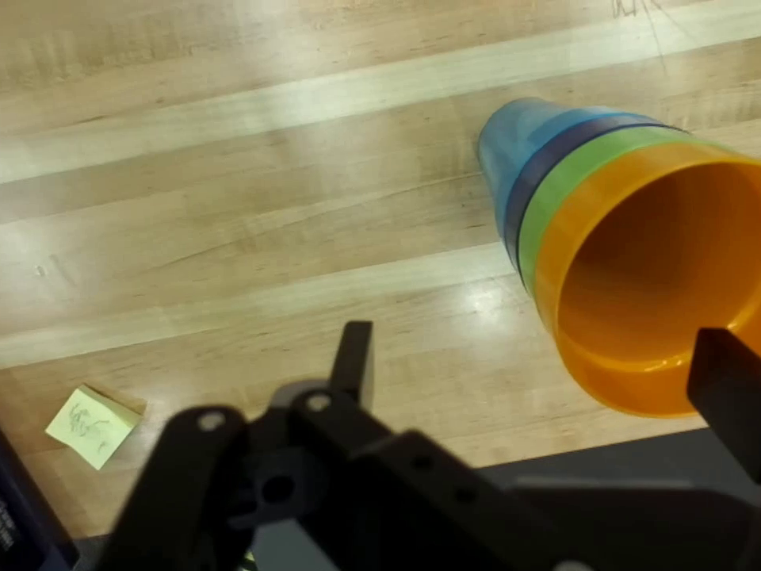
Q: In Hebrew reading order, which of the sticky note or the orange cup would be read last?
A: the sticky note
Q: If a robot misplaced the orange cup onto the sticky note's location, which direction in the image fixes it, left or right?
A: right
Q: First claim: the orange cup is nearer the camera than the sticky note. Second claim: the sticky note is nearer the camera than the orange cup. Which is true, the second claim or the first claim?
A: the first claim
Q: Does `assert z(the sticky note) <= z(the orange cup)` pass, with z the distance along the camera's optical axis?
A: no
